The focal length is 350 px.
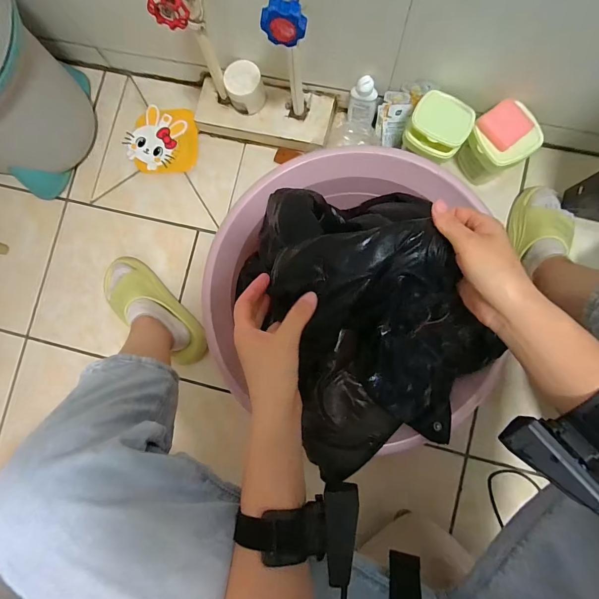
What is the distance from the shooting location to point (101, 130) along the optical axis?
2.510ft

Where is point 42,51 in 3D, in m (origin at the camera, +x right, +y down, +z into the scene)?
(-0.447, -0.431, 0.602)

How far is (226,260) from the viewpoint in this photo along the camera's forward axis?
0.54 m

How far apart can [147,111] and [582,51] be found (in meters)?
0.80

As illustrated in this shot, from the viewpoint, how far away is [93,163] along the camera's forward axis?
2.473ft

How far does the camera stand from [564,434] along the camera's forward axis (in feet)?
0.86

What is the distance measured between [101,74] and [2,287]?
1.715 feet

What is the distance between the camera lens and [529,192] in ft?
2.16

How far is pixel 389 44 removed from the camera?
0.57 meters

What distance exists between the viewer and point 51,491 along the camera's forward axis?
224mm

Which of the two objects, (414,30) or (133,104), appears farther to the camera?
(133,104)

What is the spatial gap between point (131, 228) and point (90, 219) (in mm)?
96

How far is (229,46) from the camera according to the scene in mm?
626

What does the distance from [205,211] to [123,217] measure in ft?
0.58

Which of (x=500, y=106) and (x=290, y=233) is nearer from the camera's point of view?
(x=290, y=233)

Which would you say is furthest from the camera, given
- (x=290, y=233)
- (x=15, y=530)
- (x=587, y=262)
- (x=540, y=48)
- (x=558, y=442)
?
(x=587, y=262)

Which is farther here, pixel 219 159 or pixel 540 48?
pixel 219 159

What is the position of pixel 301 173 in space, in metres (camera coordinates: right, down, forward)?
(0.004, -0.199, 0.544)

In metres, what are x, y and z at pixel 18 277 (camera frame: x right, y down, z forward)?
(-0.608, -0.048, 0.746)

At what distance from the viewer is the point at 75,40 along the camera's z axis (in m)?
0.73

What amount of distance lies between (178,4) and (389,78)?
1.187 feet

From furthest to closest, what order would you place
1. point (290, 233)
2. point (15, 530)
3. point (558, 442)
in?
point (290, 233)
point (558, 442)
point (15, 530)

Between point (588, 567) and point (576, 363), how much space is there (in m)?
0.17
